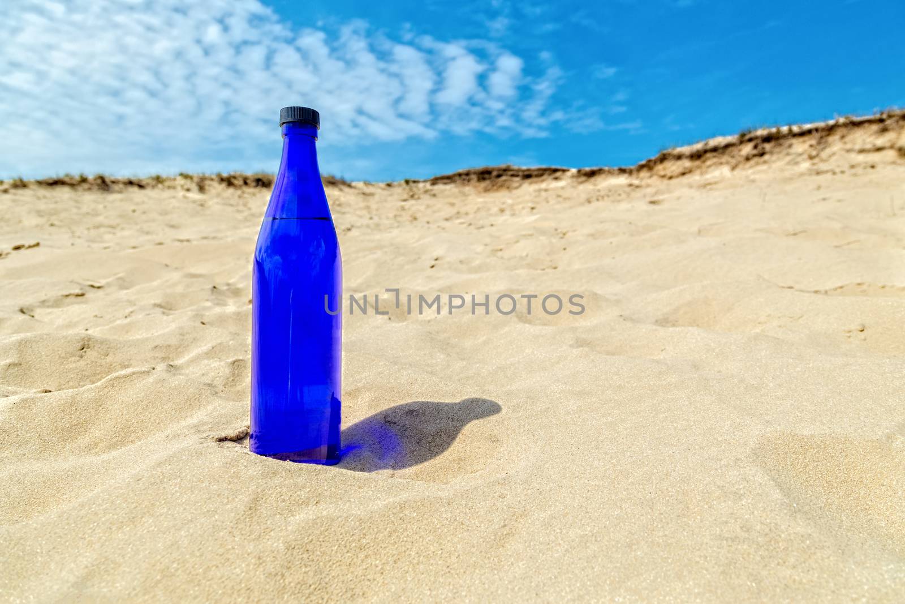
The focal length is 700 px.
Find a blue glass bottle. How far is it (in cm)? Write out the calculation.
Position in the image: (298, 311)
Edges: (295, 460), (298, 107)
Span in pixels = sqrt((298 - 295)^2 + (460 - 107)^2) = 353 px
Real span ≈ 29.0 cm
Depth = focal length * real span / span in pixels = 700 * 29.0 / 353 = 57.5 cm
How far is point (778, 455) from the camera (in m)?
0.525
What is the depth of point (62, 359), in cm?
76.3
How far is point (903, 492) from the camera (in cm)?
48.6
